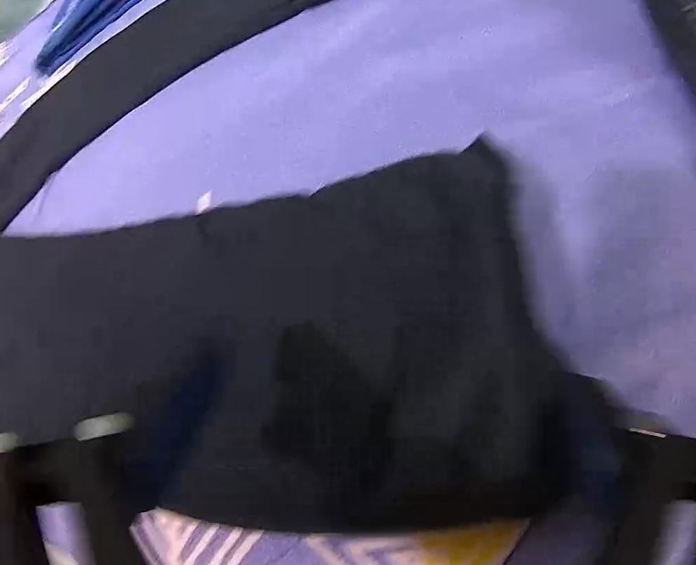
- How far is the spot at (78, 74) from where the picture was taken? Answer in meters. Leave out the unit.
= 0.334
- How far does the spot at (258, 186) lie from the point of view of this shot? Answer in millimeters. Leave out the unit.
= 196
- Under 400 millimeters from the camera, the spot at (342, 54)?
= yes
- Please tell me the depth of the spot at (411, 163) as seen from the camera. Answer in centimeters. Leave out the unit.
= 16.3
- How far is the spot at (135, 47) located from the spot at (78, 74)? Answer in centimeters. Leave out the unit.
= 8.8
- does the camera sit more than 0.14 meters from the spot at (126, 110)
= yes
